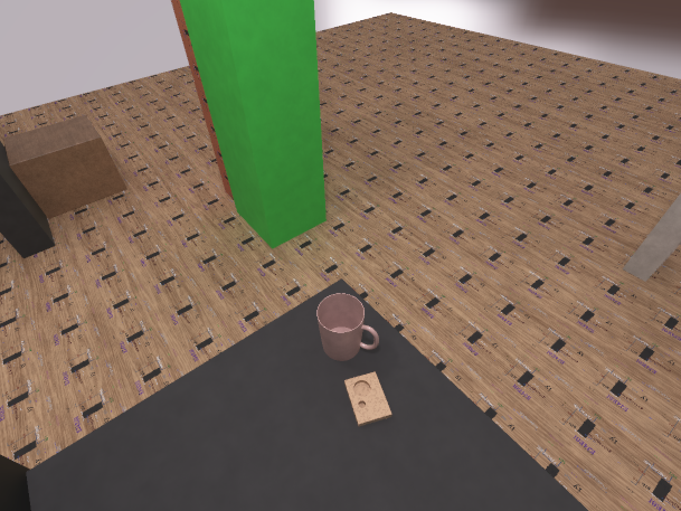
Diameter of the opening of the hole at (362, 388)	3.4 cm
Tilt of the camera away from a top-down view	44 degrees
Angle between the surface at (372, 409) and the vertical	90 degrees
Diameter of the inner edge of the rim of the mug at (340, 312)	9.5 cm
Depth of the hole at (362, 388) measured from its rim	1.0 cm
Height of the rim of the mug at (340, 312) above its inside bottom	11.7 cm
